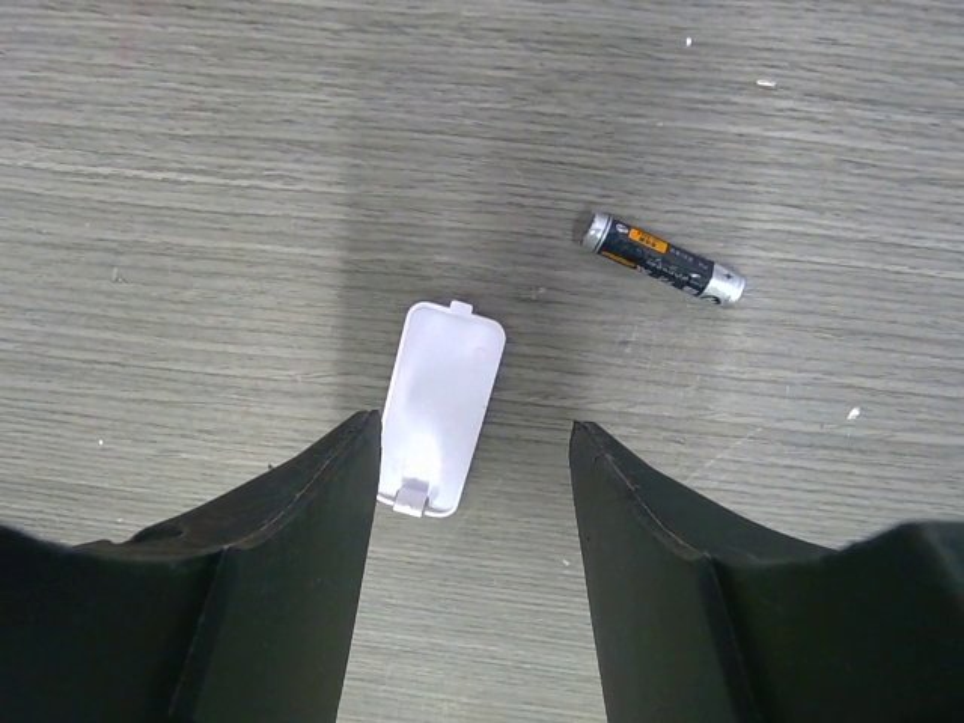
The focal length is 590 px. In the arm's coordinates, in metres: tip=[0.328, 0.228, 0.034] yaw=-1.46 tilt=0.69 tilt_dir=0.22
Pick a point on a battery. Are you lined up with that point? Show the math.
Battery: at (604, 234)
Going straight down, the gripper lands at: (479, 414)
Gap right in the picture ≈ 0.032 m
Gap up in the picture ≈ 0.049 m
Picture right, in the arm's axes = (cos(yaw), sin(yaw)) = (cos(-1.46), sin(-1.46)) = (0.111, -0.994)
Picture up, in the arm's axes = (-sin(yaw), cos(yaw)) = (0.994, 0.111)
Move = gap right * picture right + gap up * picture up = 0.032 * (0.111, -0.994) + 0.049 * (0.994, 0.111) = (0.052, -0.026) m
New position = tip + move = (0.328, 0.228) + (0.052, -0.026) = (0.380, 0.202) m
Length of the move = sqrt(0.052^2 + (-0.026)^2) = 0.058 m
Lined up (within 0.02 m)? 0.058 >= 0.02, so no
